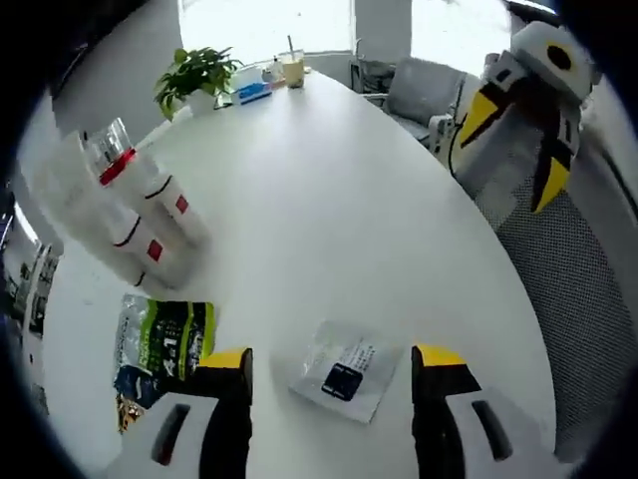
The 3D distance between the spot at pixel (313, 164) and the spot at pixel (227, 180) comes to 12.3cm.
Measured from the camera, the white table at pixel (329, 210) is 20.7cm away.
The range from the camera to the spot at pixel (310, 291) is 15.7cm.
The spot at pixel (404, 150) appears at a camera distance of 27.9cm.
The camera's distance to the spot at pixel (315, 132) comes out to 32.8cm.
